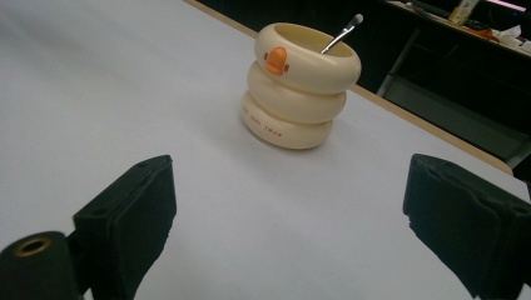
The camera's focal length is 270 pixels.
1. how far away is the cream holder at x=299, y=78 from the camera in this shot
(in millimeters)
225 millimeters
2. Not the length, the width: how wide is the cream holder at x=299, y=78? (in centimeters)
9.6 centimeters
